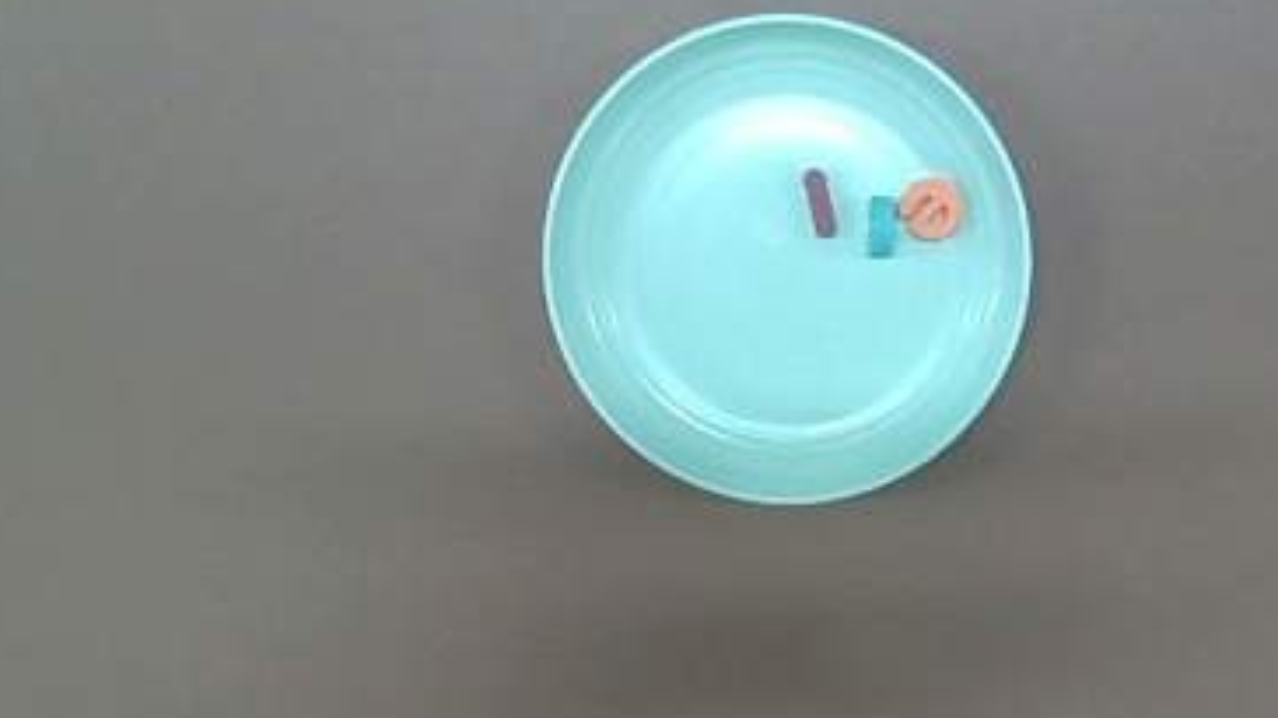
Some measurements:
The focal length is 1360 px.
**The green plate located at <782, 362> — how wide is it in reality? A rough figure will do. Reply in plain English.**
The physical width of the green plate located at <782, 362> comes out to 20 cm.

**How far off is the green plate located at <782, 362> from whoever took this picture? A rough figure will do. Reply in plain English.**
The distance from the camera to the green plate located at <782, 362> is 57 cm.

